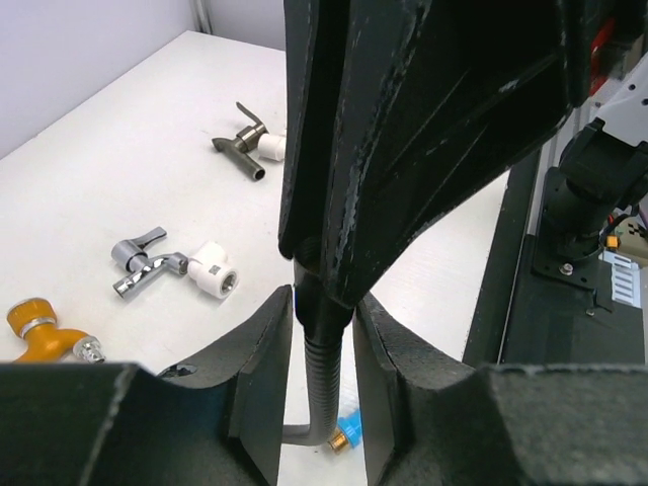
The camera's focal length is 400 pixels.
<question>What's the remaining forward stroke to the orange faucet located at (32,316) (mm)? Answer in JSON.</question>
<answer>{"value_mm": 116}</answer>
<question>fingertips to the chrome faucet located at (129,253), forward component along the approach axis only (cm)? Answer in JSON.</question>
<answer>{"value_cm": 20.1}</answer>
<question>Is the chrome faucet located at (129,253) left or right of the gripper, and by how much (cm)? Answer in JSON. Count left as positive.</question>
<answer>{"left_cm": 22.5}</answer>
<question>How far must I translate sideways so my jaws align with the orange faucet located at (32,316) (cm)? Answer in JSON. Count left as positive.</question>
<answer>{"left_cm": 29.4}</answer>
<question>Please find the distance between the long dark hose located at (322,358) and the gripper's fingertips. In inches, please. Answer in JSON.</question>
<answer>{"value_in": 0.9}</answer>
